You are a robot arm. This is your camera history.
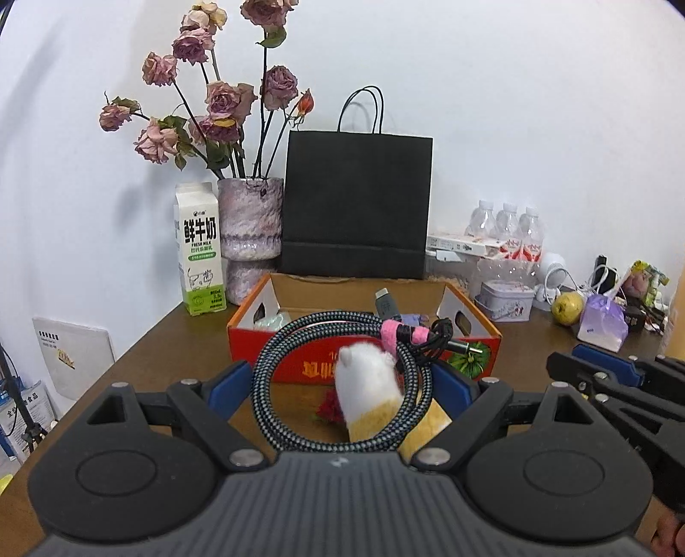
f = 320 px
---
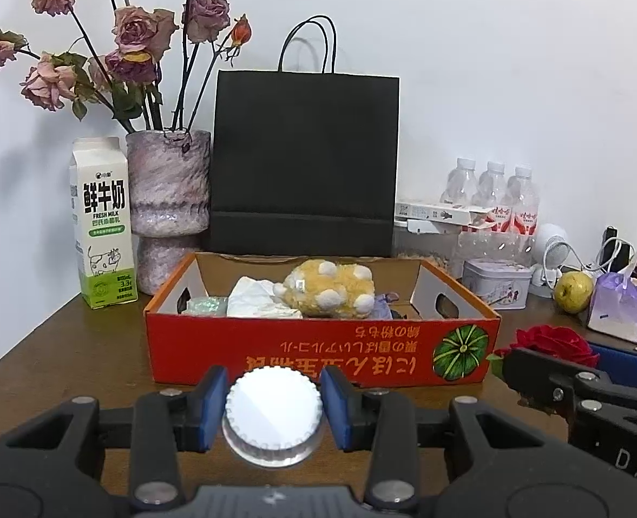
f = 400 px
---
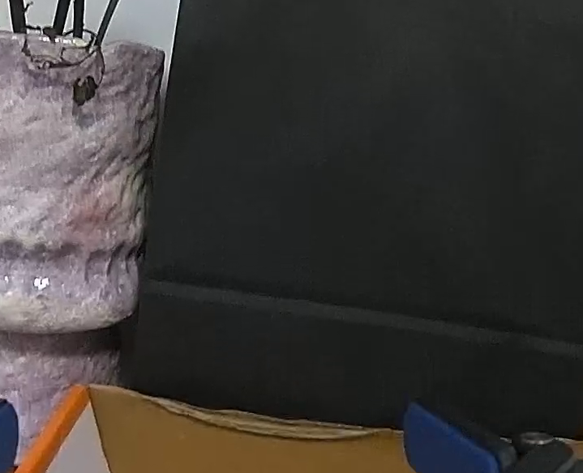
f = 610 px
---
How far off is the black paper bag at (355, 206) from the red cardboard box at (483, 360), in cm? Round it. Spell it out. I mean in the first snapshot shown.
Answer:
thirty-three centimetres
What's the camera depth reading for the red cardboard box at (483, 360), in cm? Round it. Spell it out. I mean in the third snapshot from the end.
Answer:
thirty-six centimetres
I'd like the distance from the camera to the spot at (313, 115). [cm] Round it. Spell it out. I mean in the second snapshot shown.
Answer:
fifty-two centimetres
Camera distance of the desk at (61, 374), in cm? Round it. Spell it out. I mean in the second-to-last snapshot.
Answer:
thirty-two centimetres
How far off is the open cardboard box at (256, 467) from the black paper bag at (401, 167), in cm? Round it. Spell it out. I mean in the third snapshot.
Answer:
seventeen centimetres
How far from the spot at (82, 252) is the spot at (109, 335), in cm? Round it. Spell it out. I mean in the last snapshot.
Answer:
five centimetres
